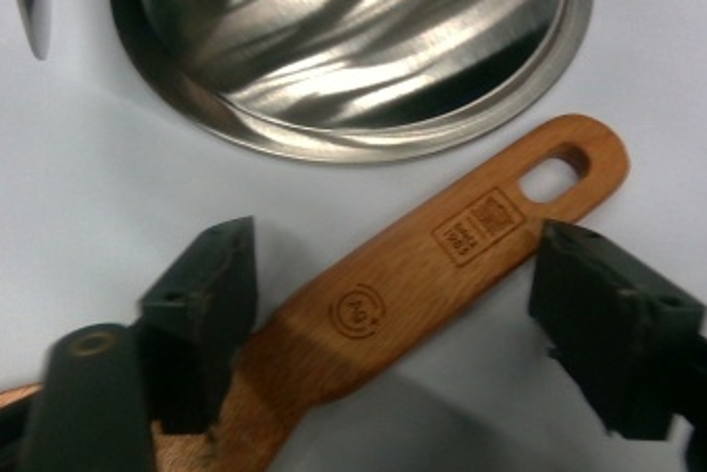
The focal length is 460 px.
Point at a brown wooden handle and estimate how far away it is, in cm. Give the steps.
Position in the image: (374, 305)
Opposite edges: (349, 258), (416, 341)
Size in the image = sqrt((416 - 349)**2 + (341 - 258)**2) = 107 px
Physical size ~ 2.3 cm
Distance from the camera = focal length * physical size / size in the image = 460 * 2.3 / 107 = 9.9 cm
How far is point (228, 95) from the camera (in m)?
0.12
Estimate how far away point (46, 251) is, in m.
0.11
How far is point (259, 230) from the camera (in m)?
0.11
